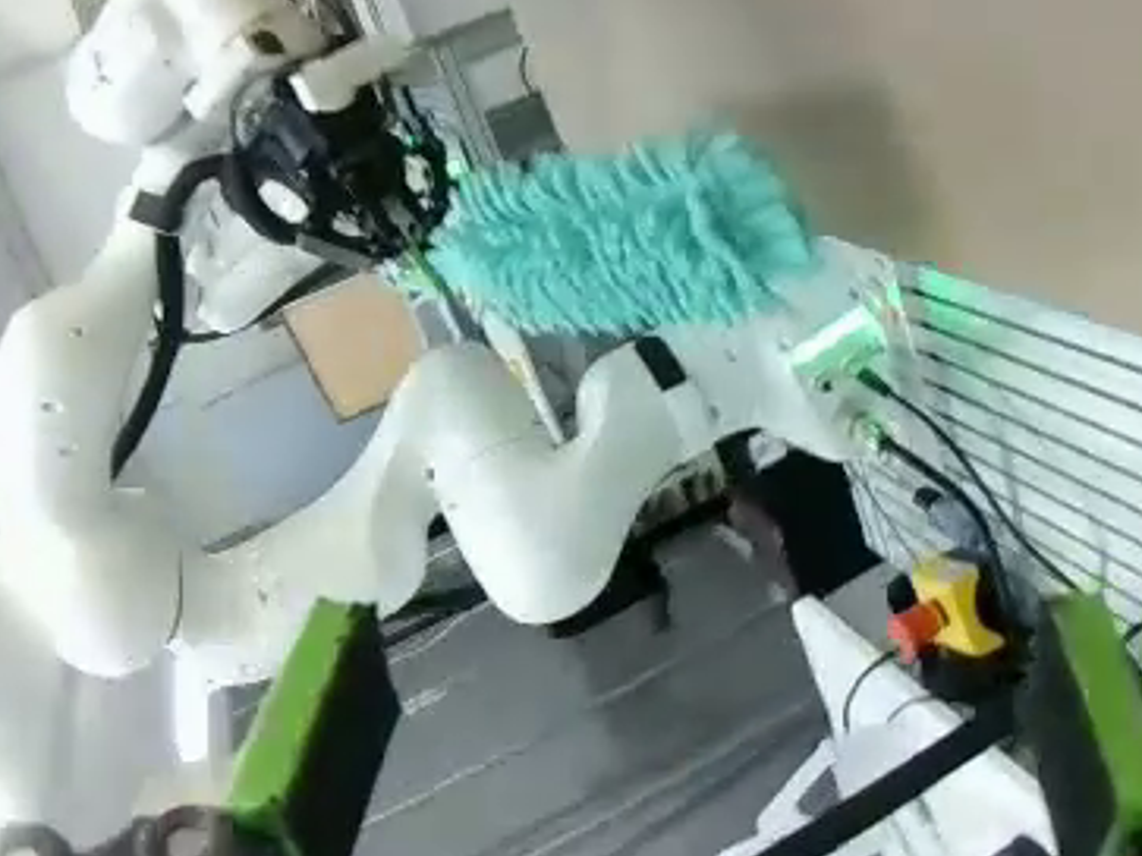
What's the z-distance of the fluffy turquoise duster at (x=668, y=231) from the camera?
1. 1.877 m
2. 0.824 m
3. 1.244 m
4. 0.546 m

4. 0.546 m

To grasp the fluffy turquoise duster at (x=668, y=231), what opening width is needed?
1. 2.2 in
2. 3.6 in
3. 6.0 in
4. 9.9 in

2. 3.6 in

